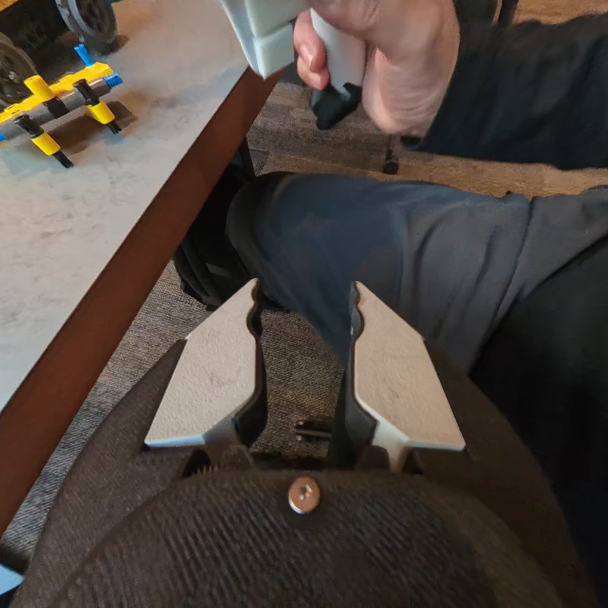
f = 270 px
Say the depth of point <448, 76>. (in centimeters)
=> 16.5 cm
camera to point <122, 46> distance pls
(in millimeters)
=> 205 mm
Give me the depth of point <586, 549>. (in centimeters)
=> 9.3 cm
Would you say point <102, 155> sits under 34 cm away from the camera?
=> Yes
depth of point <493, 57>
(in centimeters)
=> 17.0 cm
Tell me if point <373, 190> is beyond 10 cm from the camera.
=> Yes
